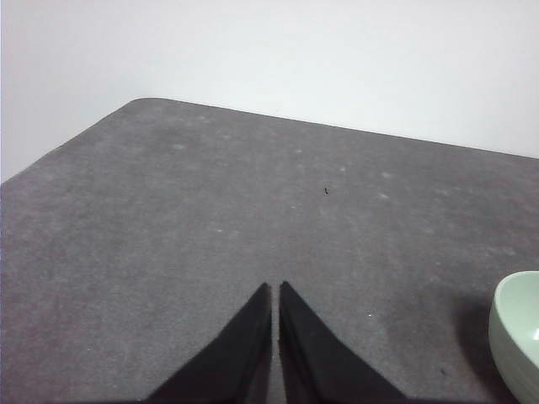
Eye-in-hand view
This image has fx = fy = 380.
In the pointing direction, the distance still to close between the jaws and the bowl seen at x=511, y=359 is 8.3 centimetres.
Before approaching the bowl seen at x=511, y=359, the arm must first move 14.5 centimetres right and 10.3 centimetres down.
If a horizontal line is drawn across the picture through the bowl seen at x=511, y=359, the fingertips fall above it.
